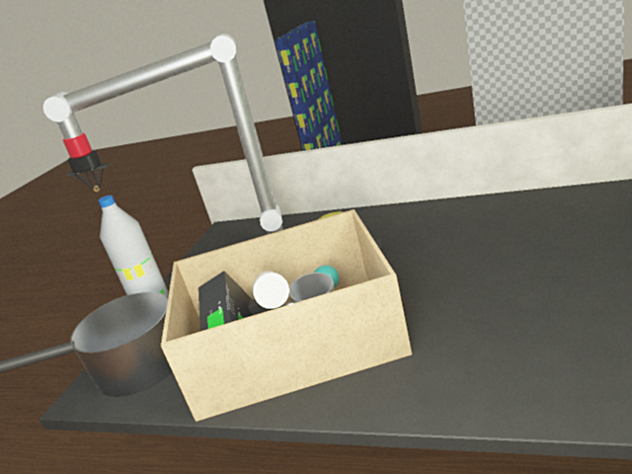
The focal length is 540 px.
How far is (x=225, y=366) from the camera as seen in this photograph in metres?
0.908

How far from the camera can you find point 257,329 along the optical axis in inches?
34.97

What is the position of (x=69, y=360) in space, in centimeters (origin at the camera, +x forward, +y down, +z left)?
(250.9, 57.9, 115.1)

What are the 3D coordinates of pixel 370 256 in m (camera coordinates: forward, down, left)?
(1.066, 0.038, -0.109)

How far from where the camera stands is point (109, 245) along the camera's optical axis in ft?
3.881

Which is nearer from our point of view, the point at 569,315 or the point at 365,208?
the point at 569,315

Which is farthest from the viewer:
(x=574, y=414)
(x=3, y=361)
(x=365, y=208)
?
(x=365, y=208)

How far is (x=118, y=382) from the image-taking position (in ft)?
3.402

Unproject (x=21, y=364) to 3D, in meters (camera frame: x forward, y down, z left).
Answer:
(1.018, 0.242, 0.559)

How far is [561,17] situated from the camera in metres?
1.850

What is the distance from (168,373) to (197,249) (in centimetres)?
56.5

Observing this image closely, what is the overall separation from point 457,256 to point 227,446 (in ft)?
3.546

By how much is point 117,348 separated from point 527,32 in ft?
5.613

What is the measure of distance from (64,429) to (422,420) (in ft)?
2.284

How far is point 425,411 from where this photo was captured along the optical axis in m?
0.843

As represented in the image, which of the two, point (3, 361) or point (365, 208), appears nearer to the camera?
point (3, 361)

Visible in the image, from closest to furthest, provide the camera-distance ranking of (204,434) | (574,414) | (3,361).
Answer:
(574,414) → (204,434) → (3,361)

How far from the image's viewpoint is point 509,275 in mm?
1108

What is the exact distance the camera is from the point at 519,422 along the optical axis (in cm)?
78.3

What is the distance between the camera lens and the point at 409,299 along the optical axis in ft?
3.655

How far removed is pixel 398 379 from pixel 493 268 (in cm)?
37.2

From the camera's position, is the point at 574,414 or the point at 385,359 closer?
the point at 574,414

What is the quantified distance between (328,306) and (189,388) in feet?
0.907
